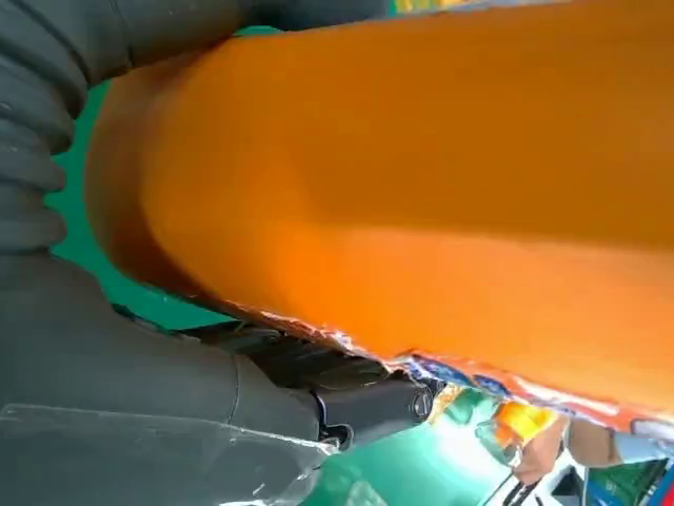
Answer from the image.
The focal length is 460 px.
Tell me how far into the scene the surface at (158, 302) sits, measured from the camera.
[A] 45.6 centimetres [B] 15.3 centimetres [C] 8.8 centimetres [D] 26.4 centimetres
Answer: D
Which one is farther, camera-wise: the surface at (142, 303) or the surface at (467, 424)?
[A] the surface at (142, 303) [B] the surface at (467, 424)
Answer: B
For this photo, is the surface at (458, 397) or the surface at (580, 450) closer to the camera?
[A] the surface at (580, 450) [B] the surface at (458, 397)
Answer: B
What's the distance from my viewpoint to the surface at (362, 486)?
[A] 27.1 centimetres [B] 9.1 centimetres [C] 15.7 centimetres [D] 46.8 centimetres
Answer: D
Judging from the image, how far is the surface at (362, 486) from the surface at (458, 397)?
[A] 30.4 centimetres [B] 14.1 centimetres
Answer: B
